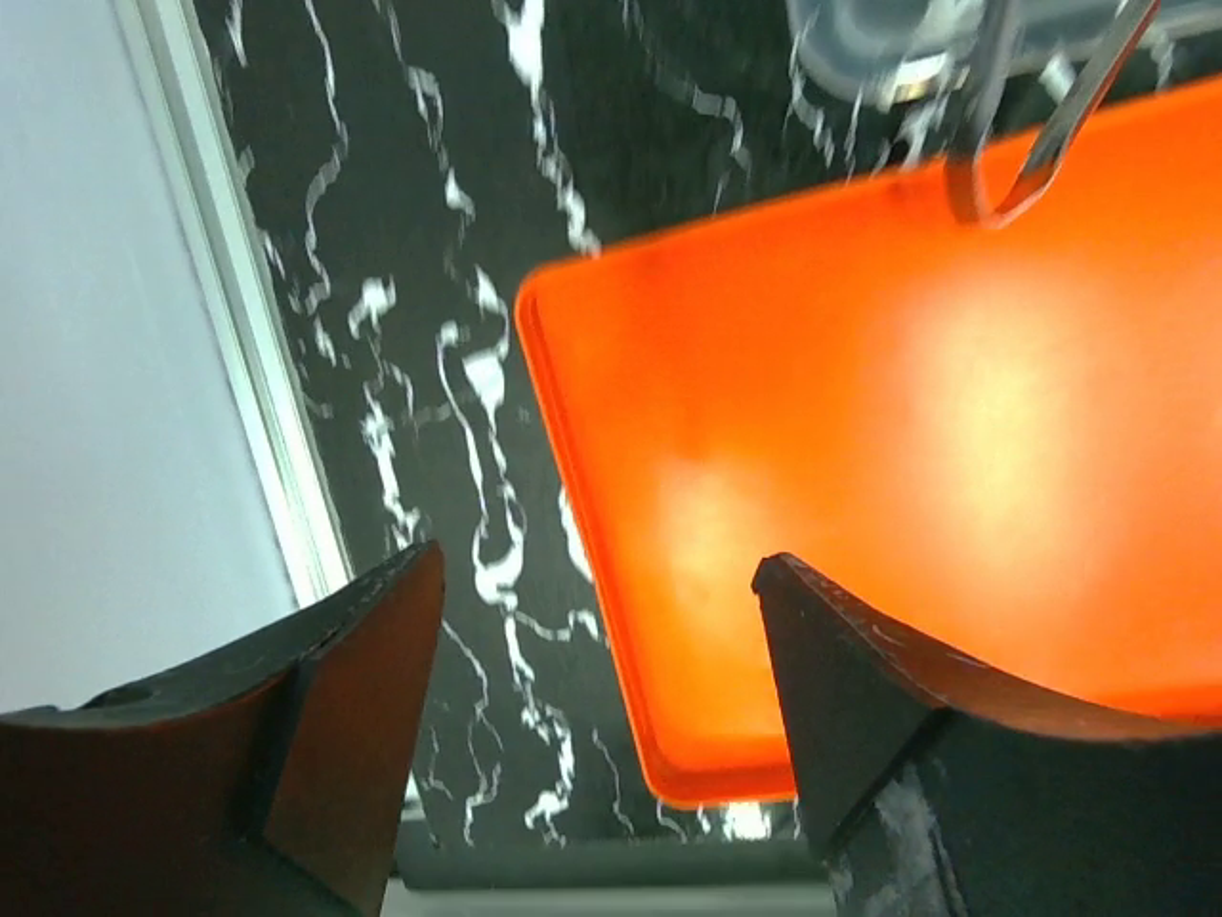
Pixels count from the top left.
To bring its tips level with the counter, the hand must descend 113 mm.
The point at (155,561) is 25 mm above the counter.
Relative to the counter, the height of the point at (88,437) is 35 mm.
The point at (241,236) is 0 mm above the counter.
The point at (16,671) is 84 mm above the counter.
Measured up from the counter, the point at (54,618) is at 68 mm.
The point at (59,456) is 48 mm above the counter.
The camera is 248 mm above the counter.
